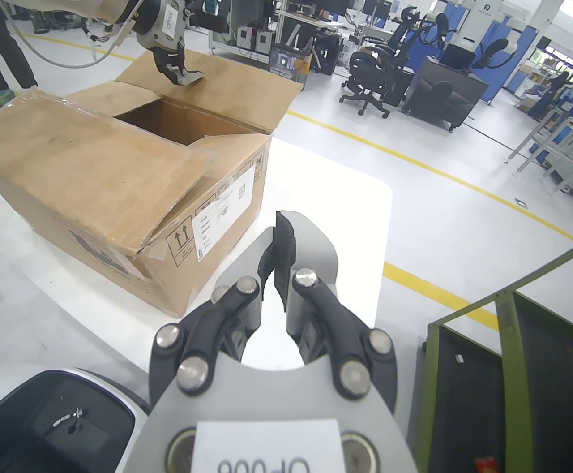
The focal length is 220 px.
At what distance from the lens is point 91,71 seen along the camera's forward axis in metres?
2.183

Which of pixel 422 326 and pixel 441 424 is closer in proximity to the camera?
pixel 441 424

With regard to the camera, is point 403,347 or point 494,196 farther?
point 494,196

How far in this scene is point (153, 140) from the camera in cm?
22.5

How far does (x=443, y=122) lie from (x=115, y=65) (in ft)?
14.699

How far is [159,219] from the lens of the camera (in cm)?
17.8

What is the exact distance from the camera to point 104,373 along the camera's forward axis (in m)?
0.723

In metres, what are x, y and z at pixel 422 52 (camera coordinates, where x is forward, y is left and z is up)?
(2.876, -2.205, 2.673)

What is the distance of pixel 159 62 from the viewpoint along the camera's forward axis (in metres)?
0.282

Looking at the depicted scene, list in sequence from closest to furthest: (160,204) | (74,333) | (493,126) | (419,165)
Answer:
(160,204) < (74,333) < (419,165) < (493,126)

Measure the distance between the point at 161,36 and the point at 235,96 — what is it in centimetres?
11.3

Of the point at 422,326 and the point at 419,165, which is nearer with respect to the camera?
the point at 422,326

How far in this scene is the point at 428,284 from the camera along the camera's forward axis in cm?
117.7

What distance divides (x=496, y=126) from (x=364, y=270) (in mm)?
5332

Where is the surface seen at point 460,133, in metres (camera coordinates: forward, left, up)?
(2.851, -2.686, 1.430)

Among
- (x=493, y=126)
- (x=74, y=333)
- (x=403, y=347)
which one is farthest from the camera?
(x=493, y=126)

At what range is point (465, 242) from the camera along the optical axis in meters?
1.442

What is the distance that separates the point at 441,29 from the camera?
7.674ft

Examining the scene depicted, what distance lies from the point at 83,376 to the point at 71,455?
164 millimetres

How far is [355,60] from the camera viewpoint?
287.8 cm

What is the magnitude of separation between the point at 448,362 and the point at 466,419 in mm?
190

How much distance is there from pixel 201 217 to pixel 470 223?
2.120 meters

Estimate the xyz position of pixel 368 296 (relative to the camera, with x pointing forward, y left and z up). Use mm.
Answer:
(352, -155, -107)
